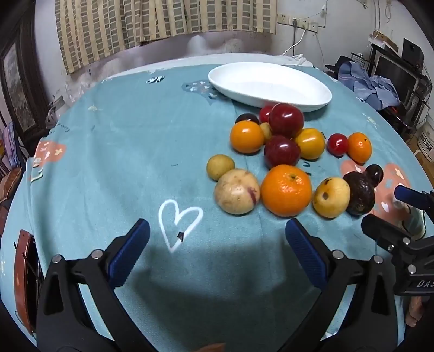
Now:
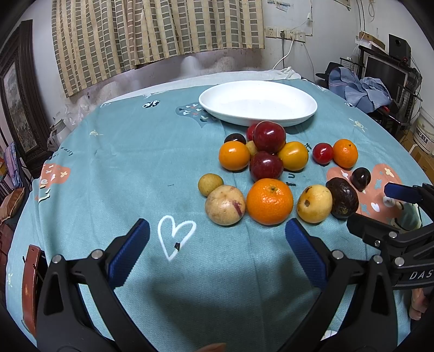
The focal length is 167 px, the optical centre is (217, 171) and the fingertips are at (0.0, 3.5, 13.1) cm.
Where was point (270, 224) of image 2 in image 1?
[285, 215]
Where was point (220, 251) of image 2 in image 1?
[230, 244]
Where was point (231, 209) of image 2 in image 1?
[246, 196]
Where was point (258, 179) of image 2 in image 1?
[274, 164]
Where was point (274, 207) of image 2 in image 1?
[294, 197]
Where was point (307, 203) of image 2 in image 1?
[326, 196]
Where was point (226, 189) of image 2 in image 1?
[240, 173]
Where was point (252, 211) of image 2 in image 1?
[268, 200]
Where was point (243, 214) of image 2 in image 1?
[257, 202]
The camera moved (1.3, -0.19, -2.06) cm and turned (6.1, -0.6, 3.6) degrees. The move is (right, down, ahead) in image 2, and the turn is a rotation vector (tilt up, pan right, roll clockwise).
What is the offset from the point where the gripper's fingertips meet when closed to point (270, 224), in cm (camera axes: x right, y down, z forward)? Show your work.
Match in image 1: (285, 215)
Lens distortion: too large to triangulate
Depth by eye ≈ 14.3 cm
Right of the camera ≈ 4.9 cm
Down from the camera ≈ 4.8 cm
Offset = (right, down, depth) - fingertips = (4.9, 4.8, 14.3) - (0.0, 3.5, 13.1) = (4.9, 1.3, 1.2) cm
Between the fingers? maybe
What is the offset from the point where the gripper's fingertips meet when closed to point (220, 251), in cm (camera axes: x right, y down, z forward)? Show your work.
Match in image 1: (230, 244)
Lens distortion: small
With the camera's turn undone = (230, 244) rotated by (-6.1, 0.6, -3.6) degrees = (238, 265)
Parallax in x = 238 - 220 = 18 px
Pixels from centre = 238 - 217 = 21 px
Depth = (focal length × move right - pixels from centre × move ahead) / parallax = (167 × 1.3 - 21 × (-2.06)) / 18 = (217.1 - (-43.26)) / 18 = 260.36 / 18 = 14.5 cm
Right of the camera ≈ 0.3 cm
Down from the camera ≈ 7.6 cm
Offset = (right, down, depth) - fingertips = (0.3, 7.6, 14.5) - (0.0, 3.5, 13.1) = (0.3, 4.1, 1.4) cm
Between the fingers? no
